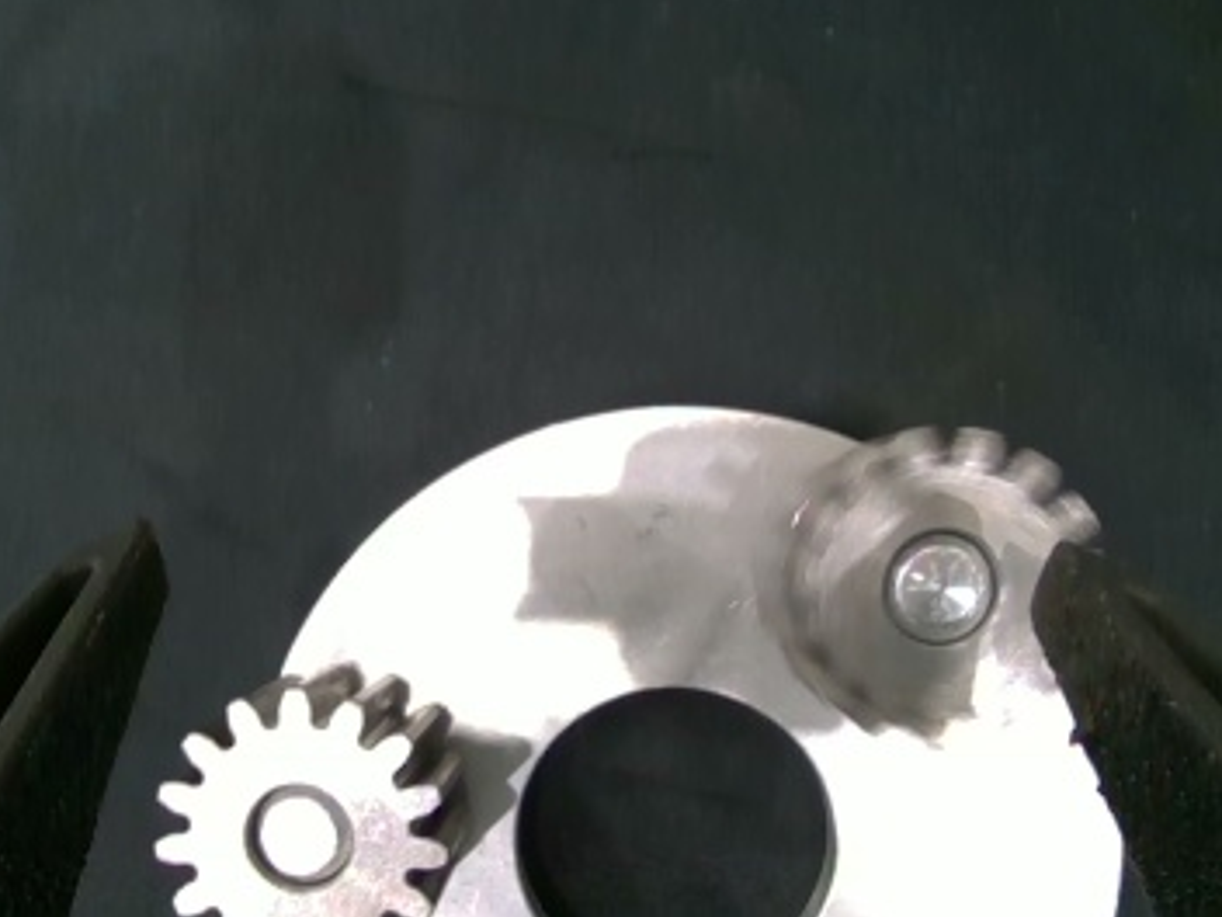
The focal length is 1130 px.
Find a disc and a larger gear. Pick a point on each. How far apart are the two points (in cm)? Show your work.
Disc: pixel (977, 901), depth ≈ 17.4 cm
Larger gear: pixel (921, 588), depth ≈ 15.5 cm
Gap in the image plane ≈ 5.1 cm
Depth gap = 17.4 − 15.5 = 1.9 cm
Total distance = √(gap in the image plane² + depth gap²) = √(5.1² + 1.9²) = 5.4 cm
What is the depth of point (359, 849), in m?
0.16
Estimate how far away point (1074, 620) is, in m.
0.12
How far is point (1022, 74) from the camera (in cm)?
17.7
